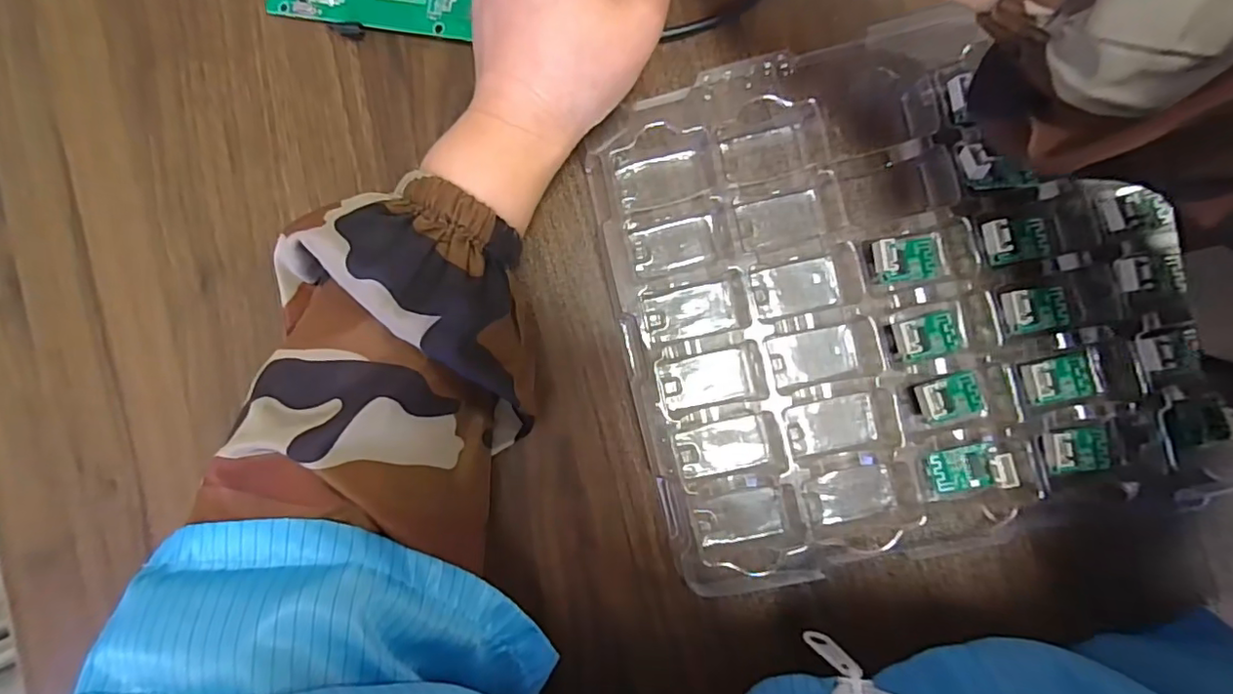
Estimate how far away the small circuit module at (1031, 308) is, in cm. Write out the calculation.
Endpoints: (1002, 315), (1069, 306)
Actual size ≈ 2.7 cm
Size in pixels = √((1069 - 1002)² + (315 - 306)²) = 68 px
Focal length ≈ 580 px
Depth = focal length · actual size / size in pixels = 580 · 2.7 / 68 = 23.0 cm
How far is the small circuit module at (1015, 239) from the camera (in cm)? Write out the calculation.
Endpoints: (982, 245), (1048, 232)
Actual size ≈ 2.8 cm
Size in pixels = √((1048 - 982)² + (245 - 232)²) = 67 px
Depth = focal length · actual size / size in pixels = 580 · 2.8 / 67 = 24.2 cm
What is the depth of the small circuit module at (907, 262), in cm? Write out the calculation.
Endpoints: (873, 264), (942, 253)
Actual size ≈ 2.9 cm
Size in pixels = √((942 - 873)² + (264 - 253)²) = 70 px
Depth = focal length · actual size / size in pixels = 580 · 2.9 / 70 = 24.0 cm
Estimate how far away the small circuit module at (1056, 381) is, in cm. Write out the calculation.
Endpoints: (1023, 389), (1098, 369)
Actual size ≈ 3.1 cm
Size in pixels = √((1098 - 1023)² + (389 - 369)²) = 78 px
Depth = focal length · actual size / size in pixels = 580 · 3.1 / 78 = 23.1 cm
